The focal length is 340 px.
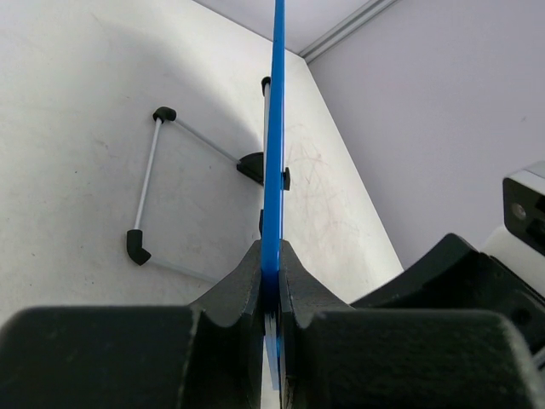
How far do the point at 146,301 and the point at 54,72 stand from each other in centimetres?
17.8

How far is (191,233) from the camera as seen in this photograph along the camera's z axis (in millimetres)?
285

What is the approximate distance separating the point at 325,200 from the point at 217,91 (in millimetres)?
249

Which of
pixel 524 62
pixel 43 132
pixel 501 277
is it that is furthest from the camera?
pixel 524 62

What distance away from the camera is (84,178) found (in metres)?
0.227

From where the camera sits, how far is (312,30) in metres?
0.751

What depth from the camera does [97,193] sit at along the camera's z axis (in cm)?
23.0

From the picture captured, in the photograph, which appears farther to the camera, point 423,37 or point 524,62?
point 423,37

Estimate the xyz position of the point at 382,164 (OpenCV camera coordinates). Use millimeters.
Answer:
(256, -110, 800)

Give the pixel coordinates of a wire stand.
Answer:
(146,179)

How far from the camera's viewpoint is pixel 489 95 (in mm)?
681

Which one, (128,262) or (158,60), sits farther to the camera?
(158,60)

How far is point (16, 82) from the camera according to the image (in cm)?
21.6

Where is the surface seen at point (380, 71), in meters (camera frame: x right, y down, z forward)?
(0.242, -0.321, 0.770)

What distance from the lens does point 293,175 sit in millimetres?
495

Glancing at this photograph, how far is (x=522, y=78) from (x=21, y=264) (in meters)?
0.835

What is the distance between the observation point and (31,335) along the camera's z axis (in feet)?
0.105

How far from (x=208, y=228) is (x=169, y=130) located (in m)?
0.100
